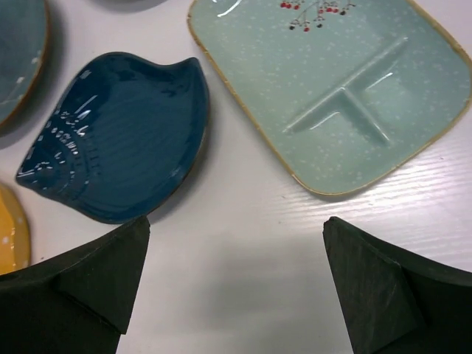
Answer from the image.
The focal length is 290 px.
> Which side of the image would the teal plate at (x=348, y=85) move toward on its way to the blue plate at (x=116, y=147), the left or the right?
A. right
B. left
B.
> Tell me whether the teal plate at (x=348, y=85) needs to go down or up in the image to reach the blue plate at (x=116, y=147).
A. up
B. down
B.
